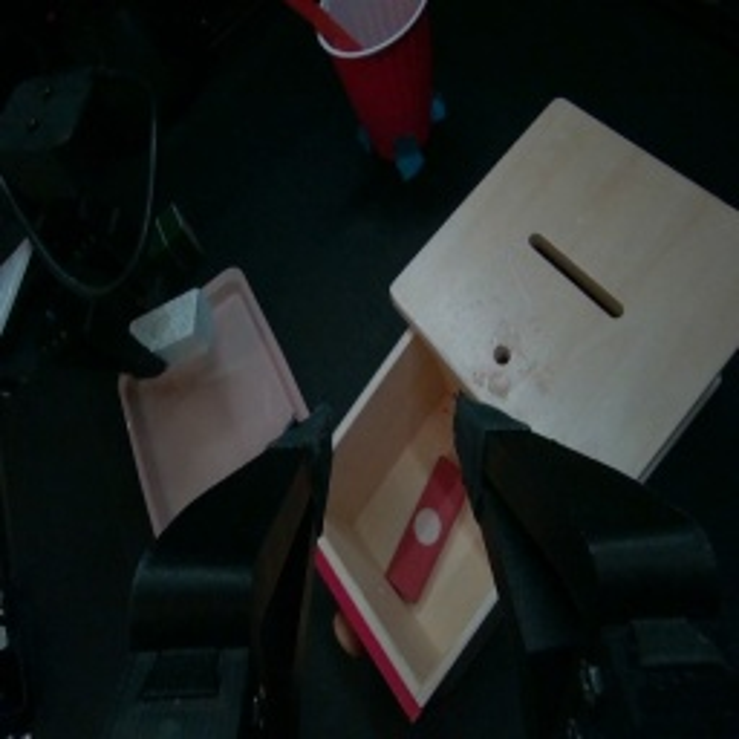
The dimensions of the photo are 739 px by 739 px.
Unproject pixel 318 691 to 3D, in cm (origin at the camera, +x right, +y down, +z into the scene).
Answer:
(-3.7, 17.0, 31.4)

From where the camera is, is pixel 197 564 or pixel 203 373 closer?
pixel 197 564

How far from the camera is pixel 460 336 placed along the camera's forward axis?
0.25 meters

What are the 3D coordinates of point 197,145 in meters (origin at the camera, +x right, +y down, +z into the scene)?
(-0.219, -0.209, 0.567)

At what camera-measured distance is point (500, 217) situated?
0.887ft

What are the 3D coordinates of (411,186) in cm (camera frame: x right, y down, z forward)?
(3.9, -13.3, 44.4)

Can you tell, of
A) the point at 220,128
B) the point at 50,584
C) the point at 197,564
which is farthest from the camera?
the point at 220,128

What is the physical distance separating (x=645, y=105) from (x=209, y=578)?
1.535 ft

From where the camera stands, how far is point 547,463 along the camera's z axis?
9.8 centimetres

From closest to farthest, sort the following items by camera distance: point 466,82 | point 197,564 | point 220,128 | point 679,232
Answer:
point 197,564, point 679,232, point 466,82, point 220,128

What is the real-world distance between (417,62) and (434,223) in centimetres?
10.3

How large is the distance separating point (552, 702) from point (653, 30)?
0.49 meters

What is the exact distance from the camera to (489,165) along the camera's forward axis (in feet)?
1.39

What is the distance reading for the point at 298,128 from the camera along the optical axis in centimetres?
52.4

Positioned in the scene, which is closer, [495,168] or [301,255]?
[495,168]

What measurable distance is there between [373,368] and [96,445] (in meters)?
0.29

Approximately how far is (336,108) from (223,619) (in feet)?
1.69

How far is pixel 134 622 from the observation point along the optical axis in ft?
0.23

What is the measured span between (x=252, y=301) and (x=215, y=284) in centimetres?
4.2

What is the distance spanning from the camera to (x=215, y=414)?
42.1cm

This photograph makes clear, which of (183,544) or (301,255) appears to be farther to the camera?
(301,255)

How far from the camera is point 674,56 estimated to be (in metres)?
0.41

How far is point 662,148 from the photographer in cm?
37.7
